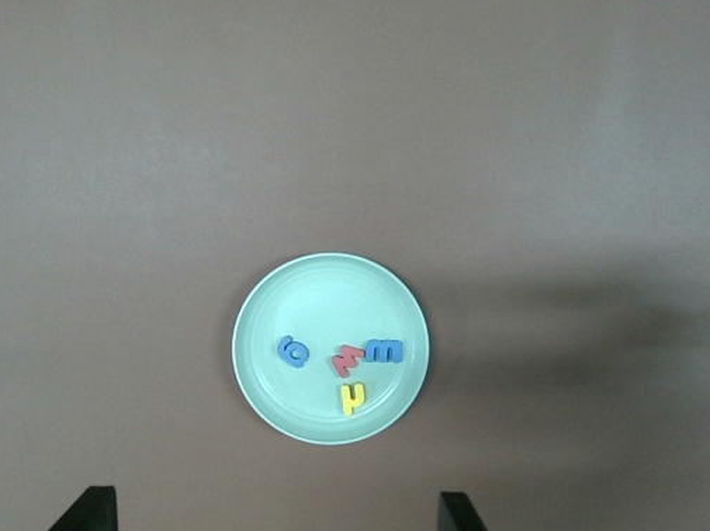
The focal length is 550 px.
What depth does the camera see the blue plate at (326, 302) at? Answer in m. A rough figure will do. 0.57 metres.
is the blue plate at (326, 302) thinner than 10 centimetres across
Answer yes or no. No.
